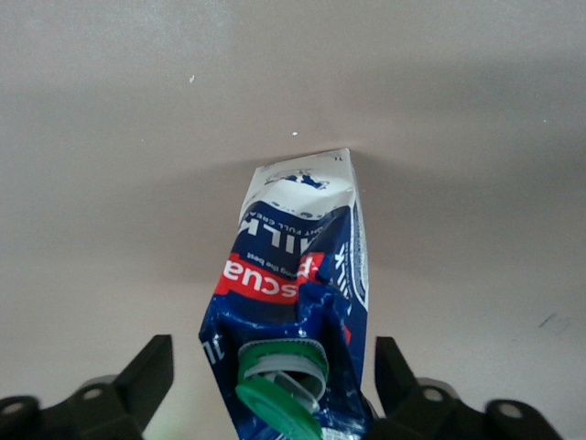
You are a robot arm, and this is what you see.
Distance of the surface at (480, 59) from the lens (millimetres)? Roughly is fine.

242 mm.

Is the surface at (386, 132) more distant from the camera than 500 mm? Yes or no?

No.

Would you say the surface at (74, 413) sits under 40 mm away from the camera? Yes or no?

No.

Measure how far the surface at (74, 413) and the surface at (386, 132) are from each other. Answer in millimetres. Roughly is fine.

247 mm.

Camera distance of the surface at (486, 265) (millimetres)? Roughly is fine.

316 mm.

Using depth, how far is the surface at (480, 59) from the surface at (486, 265) (millimetres)? Roughly is fine.

173 mm.

I need to know: is the surface at (306, 245) nearer the camera than the surface at (244, 66) is? Yes or no?

Yes.

